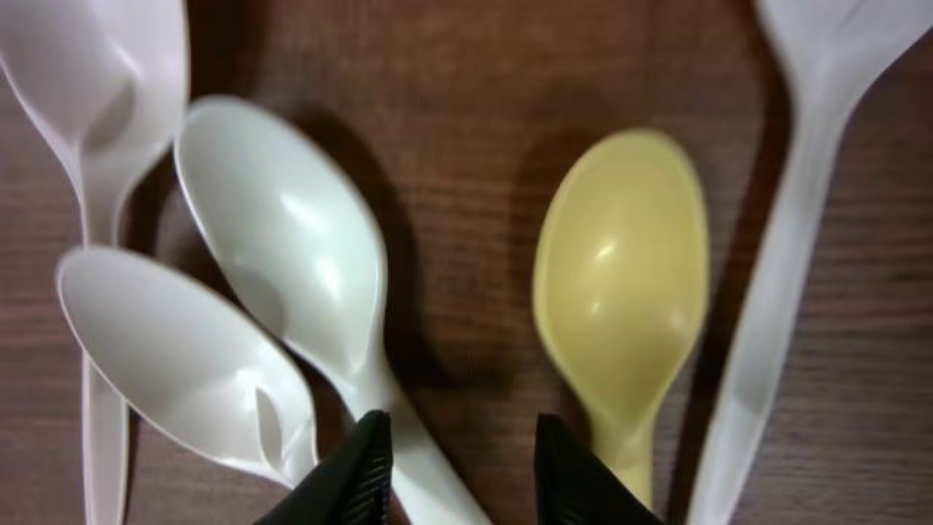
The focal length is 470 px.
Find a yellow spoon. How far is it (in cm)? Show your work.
Position in the image: (620, 292)
Opposite edges: (533, 286), (698, 333)
Span in pixels = √((698 − 533)² + (333 − 286)²) = 172 px
Actual span ≈ 3.3 cm
Depth = focal length × actual span ÷ span in pixels = 470 × 3.3 ÷ 172 = 9.0 cm
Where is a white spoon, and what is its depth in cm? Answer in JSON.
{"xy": [198, 371], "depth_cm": 9.9}
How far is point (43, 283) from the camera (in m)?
0.107
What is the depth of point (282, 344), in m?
0.099
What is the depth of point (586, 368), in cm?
9.4
